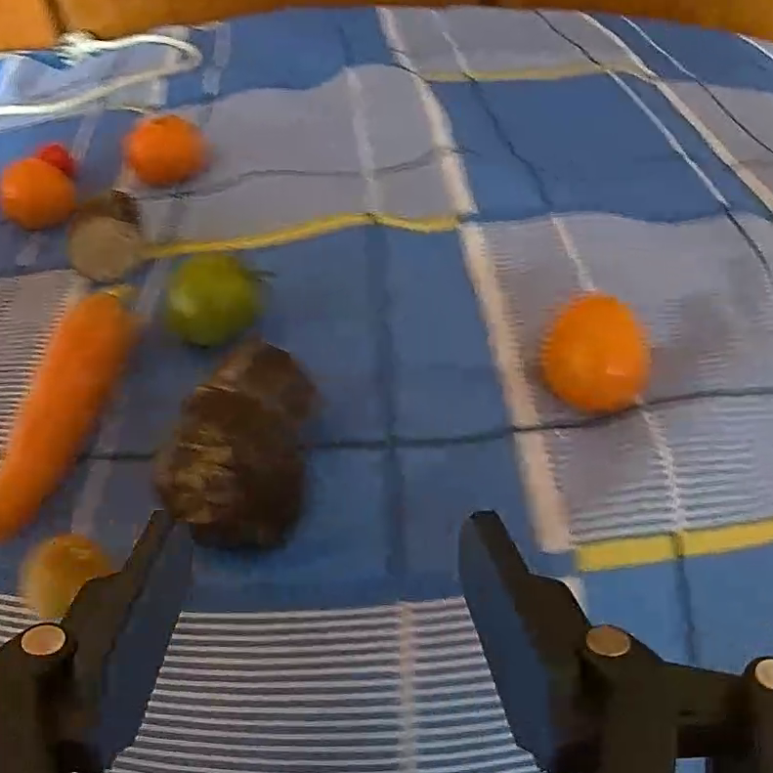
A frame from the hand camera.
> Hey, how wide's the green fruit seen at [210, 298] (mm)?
About 34 mm
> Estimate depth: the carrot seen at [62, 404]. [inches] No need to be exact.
About 7 in
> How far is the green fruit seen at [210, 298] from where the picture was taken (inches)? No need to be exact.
About 8 in
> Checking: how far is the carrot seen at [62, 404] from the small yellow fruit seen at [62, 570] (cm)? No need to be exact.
About 6 cm
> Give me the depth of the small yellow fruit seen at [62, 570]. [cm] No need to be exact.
About 13 cm
